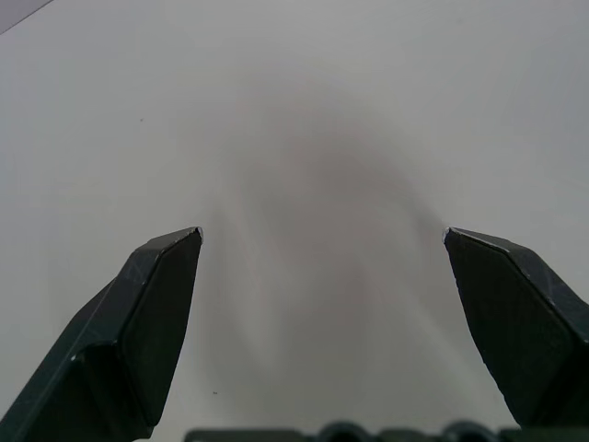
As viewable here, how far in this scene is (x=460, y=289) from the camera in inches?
3.68

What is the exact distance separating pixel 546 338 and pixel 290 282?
79mm

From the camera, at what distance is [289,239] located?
0.133 metres

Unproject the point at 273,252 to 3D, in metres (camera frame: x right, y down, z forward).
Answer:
(-0.008, 0.011, 0.133)

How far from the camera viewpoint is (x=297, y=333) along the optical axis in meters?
0.120

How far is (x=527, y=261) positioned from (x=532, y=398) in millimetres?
26

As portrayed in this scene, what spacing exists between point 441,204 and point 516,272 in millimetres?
53

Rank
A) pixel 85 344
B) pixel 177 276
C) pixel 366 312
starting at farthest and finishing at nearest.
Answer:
pixel 366 312, pixel 177 276, pixel 85 344

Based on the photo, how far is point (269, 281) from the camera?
129 mm

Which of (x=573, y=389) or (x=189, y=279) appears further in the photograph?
(x=189, y=279)

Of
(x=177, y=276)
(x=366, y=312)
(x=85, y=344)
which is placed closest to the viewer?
(x=85, y=344)

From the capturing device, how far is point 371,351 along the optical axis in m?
0.108

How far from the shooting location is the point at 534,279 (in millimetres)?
68

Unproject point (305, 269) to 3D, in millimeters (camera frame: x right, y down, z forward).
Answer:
(4, 16, 128)

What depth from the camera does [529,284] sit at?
0.067 m

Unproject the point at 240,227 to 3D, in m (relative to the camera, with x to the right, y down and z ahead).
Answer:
(-0.021, 0.002, 0.139)

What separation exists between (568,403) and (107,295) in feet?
0.272

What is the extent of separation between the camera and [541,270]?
0.070 metres

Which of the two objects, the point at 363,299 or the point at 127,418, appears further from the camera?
the point at 363,299

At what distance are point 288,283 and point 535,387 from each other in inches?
3.07

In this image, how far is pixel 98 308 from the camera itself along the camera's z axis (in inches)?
2.48

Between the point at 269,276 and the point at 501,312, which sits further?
the point at 269,276
